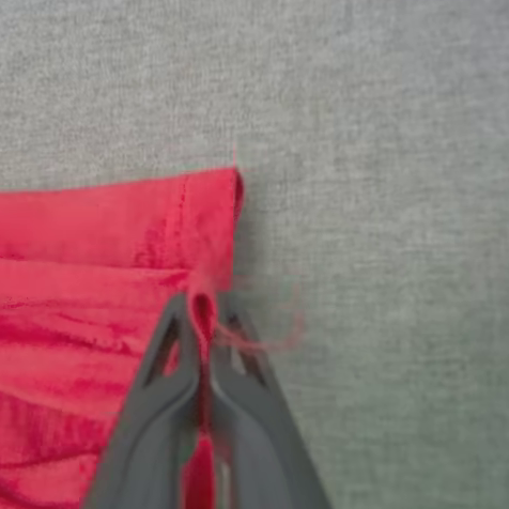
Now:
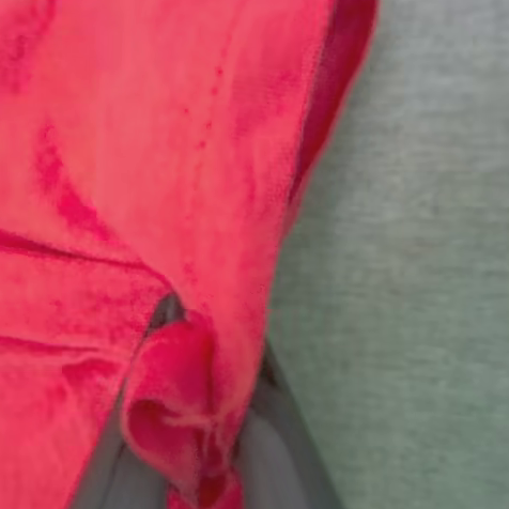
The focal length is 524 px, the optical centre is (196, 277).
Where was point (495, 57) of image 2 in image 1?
[341, 319]
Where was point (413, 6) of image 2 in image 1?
[278, 280]
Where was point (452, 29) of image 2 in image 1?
[308, 297]
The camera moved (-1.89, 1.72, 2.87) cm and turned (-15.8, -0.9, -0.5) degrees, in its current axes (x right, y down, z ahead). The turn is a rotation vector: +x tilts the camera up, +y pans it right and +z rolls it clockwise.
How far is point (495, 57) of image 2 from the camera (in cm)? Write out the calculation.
In image 1: (341, 319)
Lens distortion: too large to triangulate
Estimated depth: about 9.8 cm
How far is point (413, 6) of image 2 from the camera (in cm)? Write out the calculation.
In image 1: (278, 280)
Lens distortion: small
Without the rotation = (278, 280) rotated by (15.8, 0.9, 0.5) degrees = (290, 133)
Shift in y = 133 - 6 = 127 px
Pixels from centre = 133 - 277 = -144 px
Depth = (focal length * move down - pixels from centre * move ahead) / shift = (524 * 1.72 - (-144) * 2.87) / 127 = (901.28 - (-413.28)) / 127 = 1314.56 / 127 = 10.4 cm
